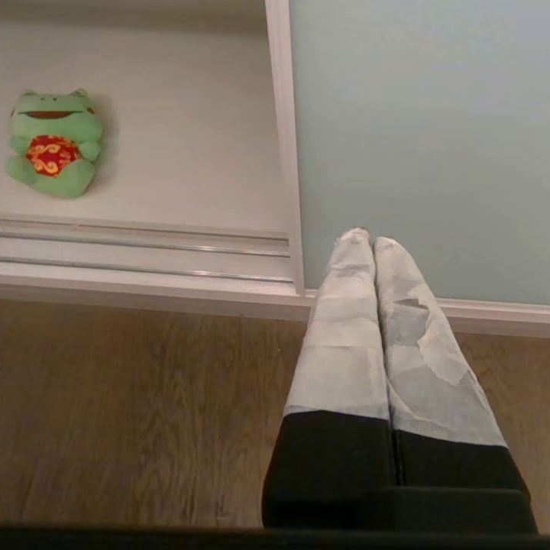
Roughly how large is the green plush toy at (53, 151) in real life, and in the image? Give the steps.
Actual size ≈ 15.3 cm
Endpoints: (48, 194), (60, 94)
Apparent size = √((60 − 48)² + (194 − 94)²) = 101 px
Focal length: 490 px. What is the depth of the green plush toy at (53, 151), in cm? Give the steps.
Distance = focal length × actual size / apparent size = 490 × 15.3 / 101 = 74.2 cm
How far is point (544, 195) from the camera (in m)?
0.462
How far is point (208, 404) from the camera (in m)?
0.684
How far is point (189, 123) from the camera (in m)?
0.805
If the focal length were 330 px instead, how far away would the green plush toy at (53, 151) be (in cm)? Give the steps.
Distance = focal length × actual size / apparent size = 330 × 15.3 / 101 = 50.0 cm
